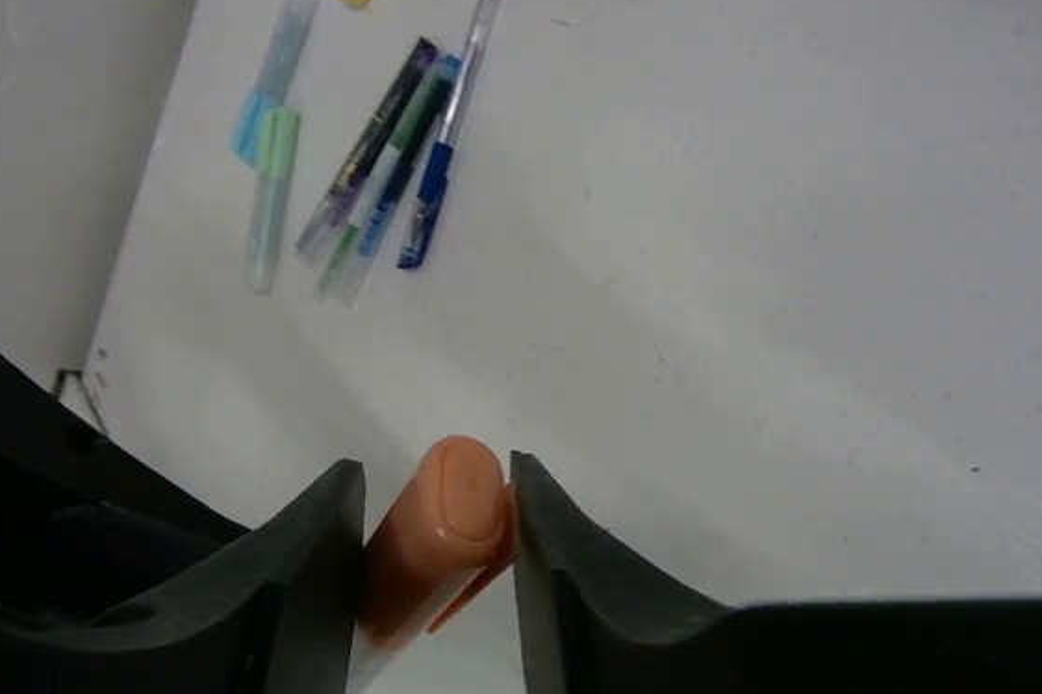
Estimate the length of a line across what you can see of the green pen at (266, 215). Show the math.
Actual size ≈ 11.6 cm
Endpoints: (256, 291), (282, 107)
Apparent size = √((282 - 256)² + (291 - 107)²) = 186 px
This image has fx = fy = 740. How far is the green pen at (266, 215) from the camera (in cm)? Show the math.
Depth = focal length × actual size / apparent size = 740 × 11.6 / 186 = 46.2 cm
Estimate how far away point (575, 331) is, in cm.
30.1
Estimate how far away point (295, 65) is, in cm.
47.1
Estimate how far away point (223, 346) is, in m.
0.506
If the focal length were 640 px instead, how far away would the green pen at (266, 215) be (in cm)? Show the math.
Depth = focal length × actual size / apparent size = 640 × 11.6 / 186 = 39.9 cm
